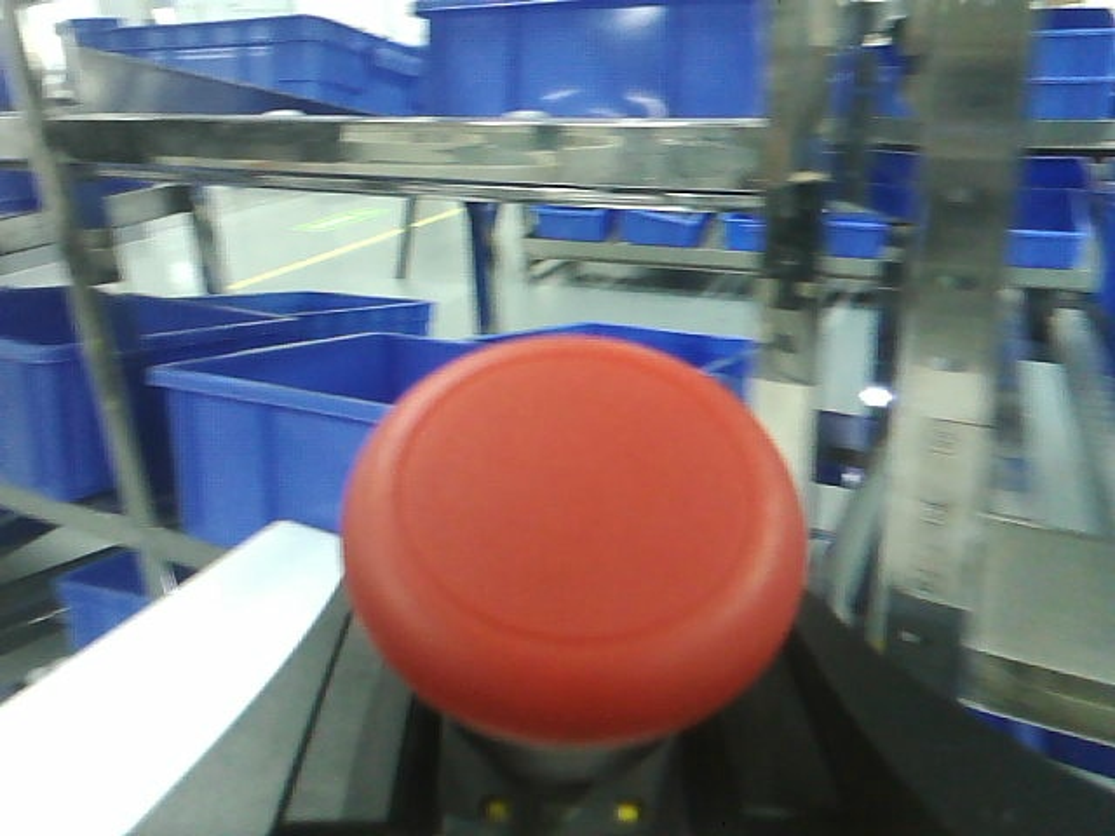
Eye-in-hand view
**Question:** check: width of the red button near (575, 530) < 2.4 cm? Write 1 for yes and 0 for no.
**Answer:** 0

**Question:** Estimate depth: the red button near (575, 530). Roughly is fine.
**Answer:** 0.07 m

